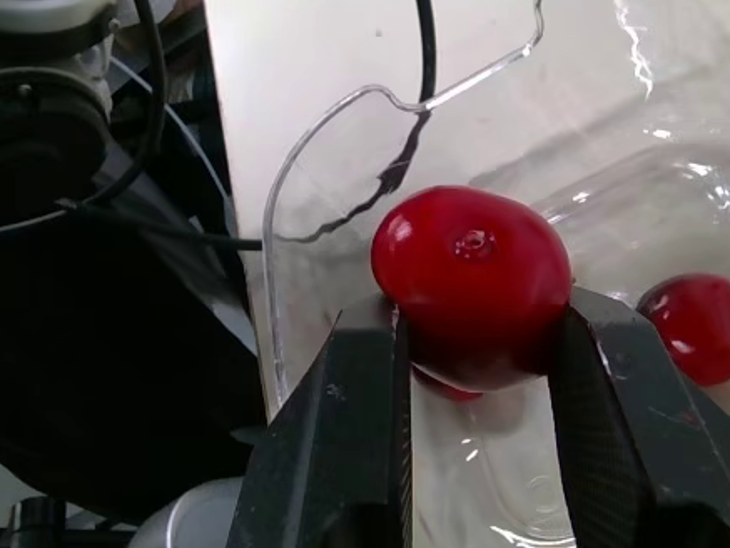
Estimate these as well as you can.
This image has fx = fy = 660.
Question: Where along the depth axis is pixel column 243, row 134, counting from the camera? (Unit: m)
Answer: 0.381 m, roughly.

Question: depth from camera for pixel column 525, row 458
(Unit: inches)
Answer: About 8.0 in.

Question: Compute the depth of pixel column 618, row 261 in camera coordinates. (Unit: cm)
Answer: I'd estimate 22.1 cm.

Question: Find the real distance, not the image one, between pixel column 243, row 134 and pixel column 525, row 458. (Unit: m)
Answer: Close to 0.255 m.

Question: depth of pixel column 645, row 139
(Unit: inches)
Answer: 9.1 in or so.

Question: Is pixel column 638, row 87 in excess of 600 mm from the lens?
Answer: no

